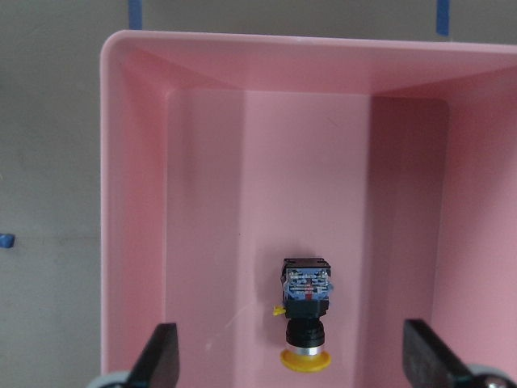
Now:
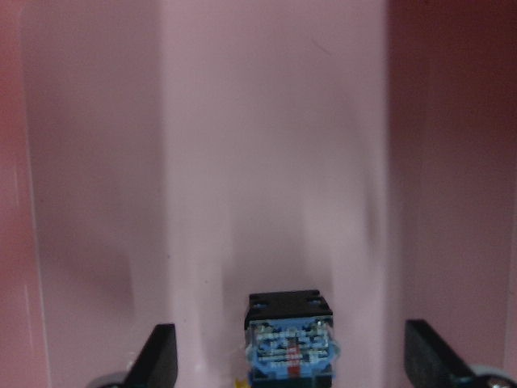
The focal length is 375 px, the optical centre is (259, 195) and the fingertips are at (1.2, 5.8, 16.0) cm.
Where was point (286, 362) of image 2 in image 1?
[304, 291]
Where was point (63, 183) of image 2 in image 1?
[184, 191]
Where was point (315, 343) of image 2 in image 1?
[320, 282]
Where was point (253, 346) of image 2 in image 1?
[287, 282]
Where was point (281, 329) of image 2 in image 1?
[302, 273]
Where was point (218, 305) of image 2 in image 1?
[265, 264]
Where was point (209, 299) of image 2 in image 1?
[261, 260]
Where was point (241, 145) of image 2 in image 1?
[284, 174]
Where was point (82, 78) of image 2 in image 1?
[201, 134]
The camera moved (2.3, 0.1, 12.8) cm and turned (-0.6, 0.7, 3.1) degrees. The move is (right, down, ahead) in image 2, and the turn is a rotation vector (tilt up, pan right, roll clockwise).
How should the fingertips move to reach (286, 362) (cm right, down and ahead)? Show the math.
Same point in image 1: (304, 291)
Lens distortion: small
Without the rotation = (304, 291) rotated by (0.6, -0.7, -3.1) degrees = (304, 284)
Parallax in y = 284 - 362 = -78 px
Pixels from centre = 284 - 195 = 89 px
Depth = (focal length × move down - pixels from centre × move ahead) / parallax = (375 × 0.1 - 89 × 12.8) / (-78) = (37.5 - 1139.2) / (-78) = -1101.7 / (-78) = 14.1 cm
Right of the camera = (x - centre x) × depth / focal length = (286 - 259) × 14.1 / 375 = 1.0 cm
Down from the camera = (y - centre y) × depth / focal length = (362 - 195) × 14.1 / 375 = 6.3 cm
From the fingertips = (right, down, depth) - fingertips = (1.0, 6.3, 14.1) - (1.2, 5.8, 16.0) = (-0.2, 0.5, -1.9) cm
Would the fingertips close on that exact spot? yes
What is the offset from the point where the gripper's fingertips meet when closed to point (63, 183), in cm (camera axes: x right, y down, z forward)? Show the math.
Same point in image 1: (184, 191)
Lens distortion: small
Without the rotation = (184, 191) rotated by (0.6, -0.7, -3.1) degrees = (179, 191)
Parallax in x = 179 - 63 = 116 px
Pixels from centre = 179 - 259 = -80 px
Depth = (focal length × move right - pixels from centre × move ahead) / parallax = (375 × 2.3 - (-80) × 12.8) / 116 = (862.5 - (-1024)) / 116 = 1886.5 / 116 = 16.3 cm
Right of the camera = (x - centre x) × depth / focal length = (63 - 259) × 16.3 / 375 = -8.5 cm
Down from the camera = (y - centre y) × depth / focal length = (183 - 195) × 16.3 / 375 = -0.5 cm
From the fingertips = (right, down, depth) - fingertips = (-8.5, -0.5, 16.3) - (1.2, 5.8, 16.0) = (-9.7, -6.3, 0.3) cm
Would the fingertips close on that exact spot? no
